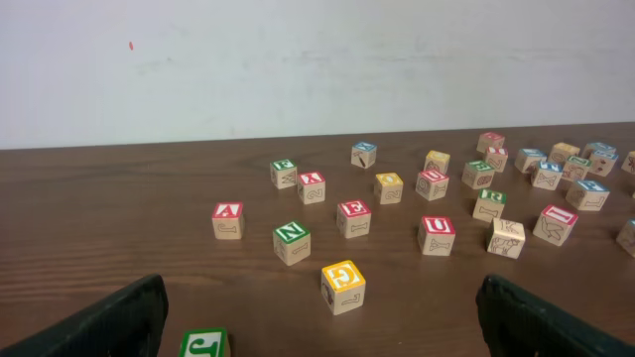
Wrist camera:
To get the green-lettered cube at (292, 234) to the position of the yellow-faced cube at (342, 287), move it in camera terms 4.8 centimetres to the right, 3.5 centimetres down and 5.7 centimetres back.
To line up with the gripper, the green-edged block at (203, 343) must be moved to the right in this image.
Vertical direction in the photo, the green-edged block at (203, 343) to the green-lettered cube at (292, 234): up.
The depth of the green-edged block at (203, 343) relative to the green-lettered cube at (292, 234), from the camera's perspective: closer.
